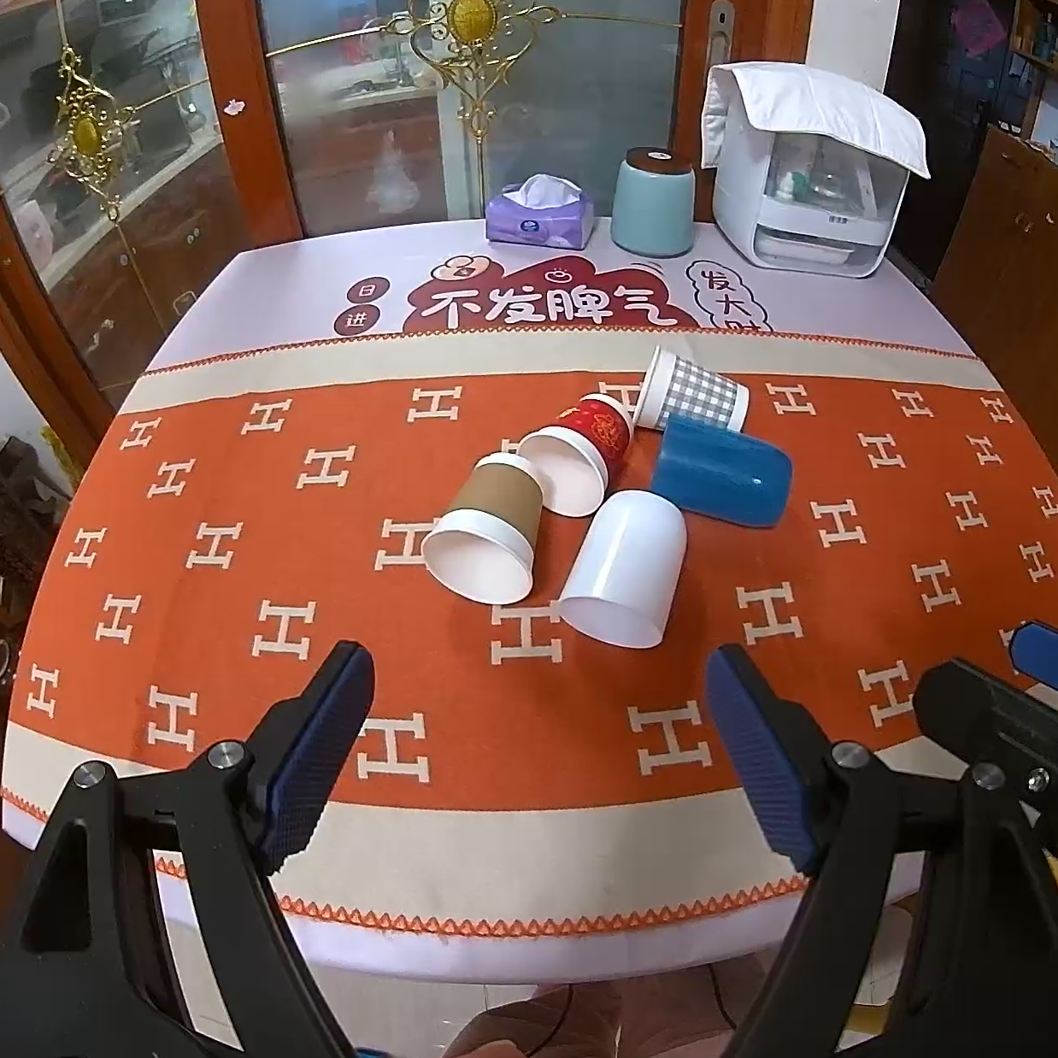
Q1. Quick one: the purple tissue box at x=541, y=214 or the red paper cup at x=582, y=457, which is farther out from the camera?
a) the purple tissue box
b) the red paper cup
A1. a

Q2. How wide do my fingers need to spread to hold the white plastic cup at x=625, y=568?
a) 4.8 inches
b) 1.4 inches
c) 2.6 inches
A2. c

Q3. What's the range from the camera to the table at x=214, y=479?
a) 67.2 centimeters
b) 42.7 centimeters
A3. b

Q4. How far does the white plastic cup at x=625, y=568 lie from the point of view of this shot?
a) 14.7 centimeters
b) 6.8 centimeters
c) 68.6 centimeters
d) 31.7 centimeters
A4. d

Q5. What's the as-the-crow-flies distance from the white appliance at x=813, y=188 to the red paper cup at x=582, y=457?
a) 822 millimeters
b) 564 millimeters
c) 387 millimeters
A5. b

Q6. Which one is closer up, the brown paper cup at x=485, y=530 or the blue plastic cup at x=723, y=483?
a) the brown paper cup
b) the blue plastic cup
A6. a

